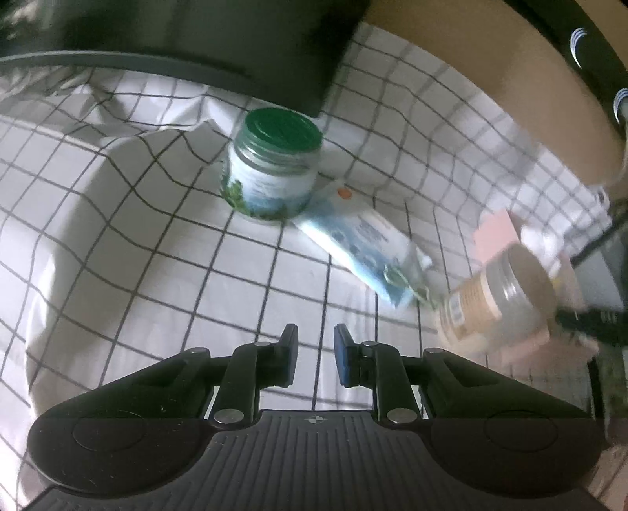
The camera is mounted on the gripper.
1. Depth reading at the pink box at (497, 232)? No need to be exact.
Around 33 centimetres
2. The green-lidded jar at (275, 165) is how far from the camera? No need to be exact.
Around 21 centimetres
3. Determine the additional camera distance of the soft blue-white pack at (365, 248) over pixel (243, 154). No need to be exact.
Around 6 centimetres
4. When you look at this photo, can you tell me which of the two, the checked tablecloth at (137, 244) or pixel (377, 56), is positioned farther away from the camera that took it?
Pixel (377, 56)
5. What distance separates pixel (148, 88) from the camera? No need to be exact.
Around 26 centimetres
6. If I'm looking through this camera, how far away is pixel (201, 460)? No need to be exact.
Around 4 centimetres
7. depth check: pixel (225, 129) vs pixel (261, 333), which is farther
Pixel (225, 129)
8. How far is it from the soft blue-white pack at (365, 248) over to the green-lidded jar at (275, 165)? No need to be exact.
Around 11 centimetres
